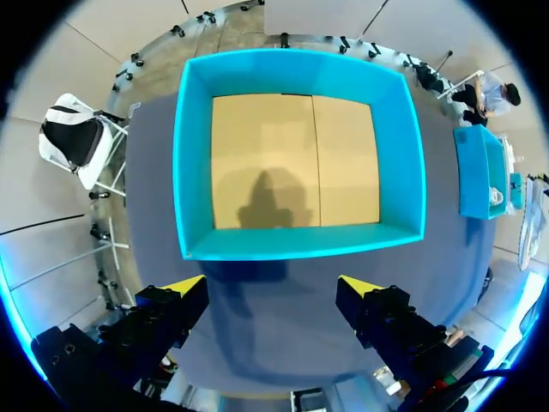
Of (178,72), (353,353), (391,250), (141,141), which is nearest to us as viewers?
(141,141)

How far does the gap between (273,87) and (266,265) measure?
1.188 ft

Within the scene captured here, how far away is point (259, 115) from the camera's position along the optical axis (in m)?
0.326

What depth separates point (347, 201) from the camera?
1.148 feet

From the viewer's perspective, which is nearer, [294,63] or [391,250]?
[294,63]

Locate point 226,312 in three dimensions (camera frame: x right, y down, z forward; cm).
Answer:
(-10.9, 24.3, 37.2)

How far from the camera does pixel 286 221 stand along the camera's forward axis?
349 millimetres

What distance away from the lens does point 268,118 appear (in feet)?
1.073

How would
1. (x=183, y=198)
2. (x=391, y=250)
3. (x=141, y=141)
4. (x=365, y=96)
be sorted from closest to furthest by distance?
(x=183, y=198)
(x=365, y=96)
(x=141, y=141)
(x=391, y=250)

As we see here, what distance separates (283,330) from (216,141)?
0.460m

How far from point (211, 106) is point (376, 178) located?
1.254 feet

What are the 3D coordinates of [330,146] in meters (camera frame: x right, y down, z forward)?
(0.116, -0.129, 0.338)

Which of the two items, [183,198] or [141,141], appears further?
[141,141]

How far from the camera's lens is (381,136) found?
1.034 feet

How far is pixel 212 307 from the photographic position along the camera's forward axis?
1.215ft

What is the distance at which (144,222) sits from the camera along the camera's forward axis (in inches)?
13.56

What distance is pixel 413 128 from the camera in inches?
8.42

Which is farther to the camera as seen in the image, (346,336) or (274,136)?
(346,336)

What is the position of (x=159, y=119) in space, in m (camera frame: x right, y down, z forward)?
(-0.265, -0.211, 0.323)

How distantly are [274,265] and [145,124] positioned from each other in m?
0.448

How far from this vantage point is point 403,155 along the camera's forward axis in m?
0.255

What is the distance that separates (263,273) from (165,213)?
249mm

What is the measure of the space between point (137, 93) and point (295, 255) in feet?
6.168
